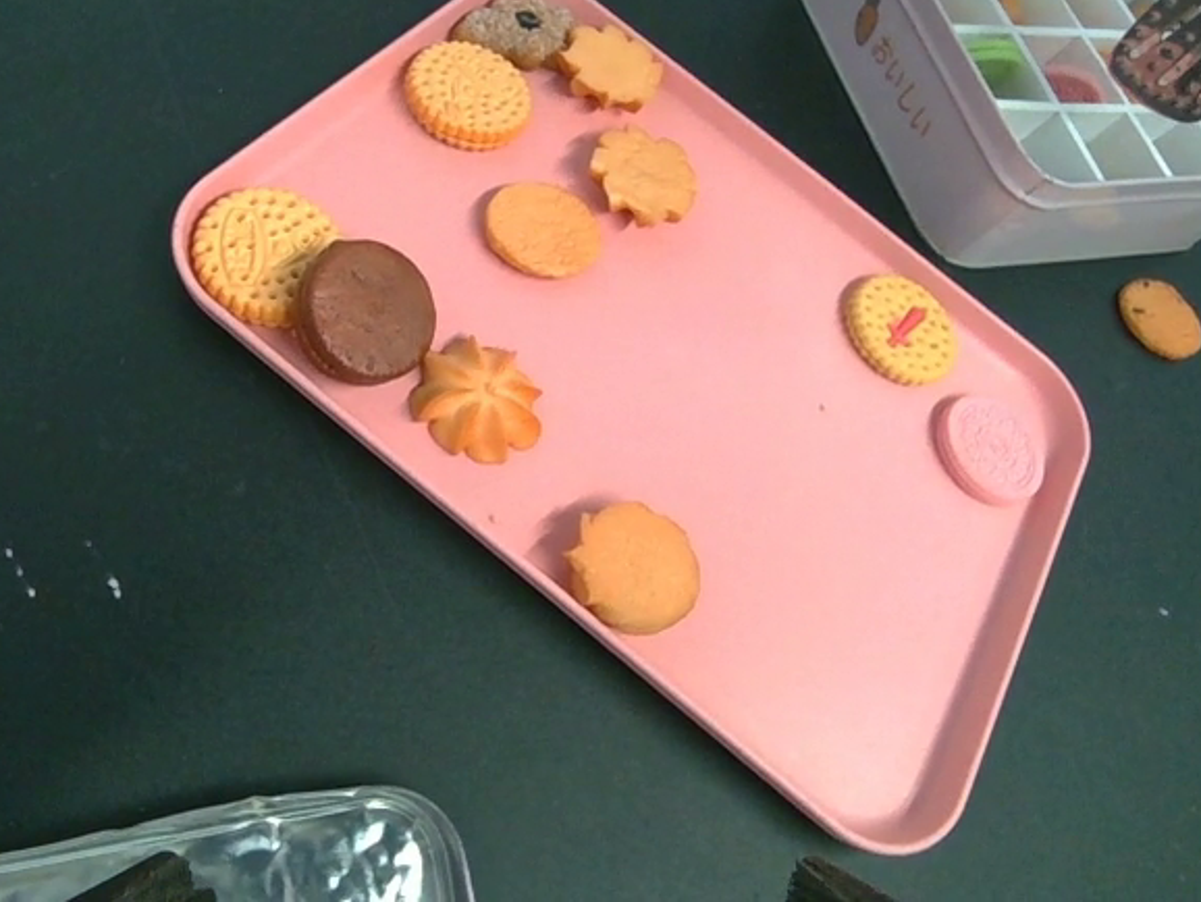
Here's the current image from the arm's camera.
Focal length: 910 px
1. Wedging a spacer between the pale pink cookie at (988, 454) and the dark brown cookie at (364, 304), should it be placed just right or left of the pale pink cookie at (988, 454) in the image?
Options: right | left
left
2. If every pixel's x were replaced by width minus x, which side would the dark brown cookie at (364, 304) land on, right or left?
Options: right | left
right
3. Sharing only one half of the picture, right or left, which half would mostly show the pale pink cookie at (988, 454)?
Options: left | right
right
